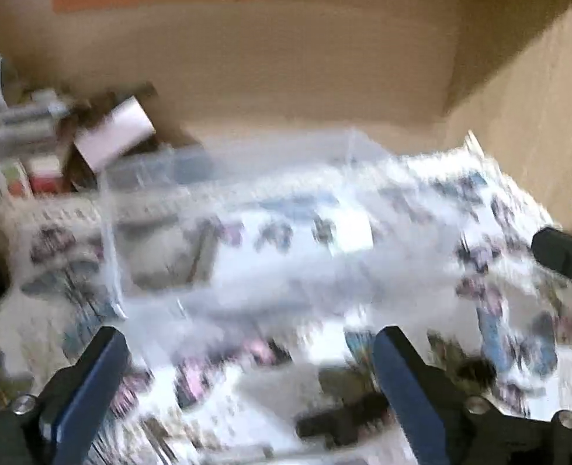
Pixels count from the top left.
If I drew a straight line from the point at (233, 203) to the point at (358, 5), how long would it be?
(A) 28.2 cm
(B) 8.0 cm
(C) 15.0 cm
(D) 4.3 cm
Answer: (A) 28.2 cm
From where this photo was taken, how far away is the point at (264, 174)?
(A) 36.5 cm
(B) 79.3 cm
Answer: (A) 36.5 cm
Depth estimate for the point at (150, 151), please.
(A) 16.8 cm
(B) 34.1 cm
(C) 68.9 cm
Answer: (B) 34.1 cm
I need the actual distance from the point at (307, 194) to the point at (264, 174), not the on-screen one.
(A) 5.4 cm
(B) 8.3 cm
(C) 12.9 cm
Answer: (A) 5.4 cm
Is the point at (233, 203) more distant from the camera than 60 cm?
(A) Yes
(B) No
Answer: (B) No
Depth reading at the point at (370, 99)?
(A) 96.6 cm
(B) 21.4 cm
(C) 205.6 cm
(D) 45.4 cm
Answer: (D) 45.4 cm
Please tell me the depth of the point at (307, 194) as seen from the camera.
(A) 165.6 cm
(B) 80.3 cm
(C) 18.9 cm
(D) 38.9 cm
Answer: (D) 38.9 cm
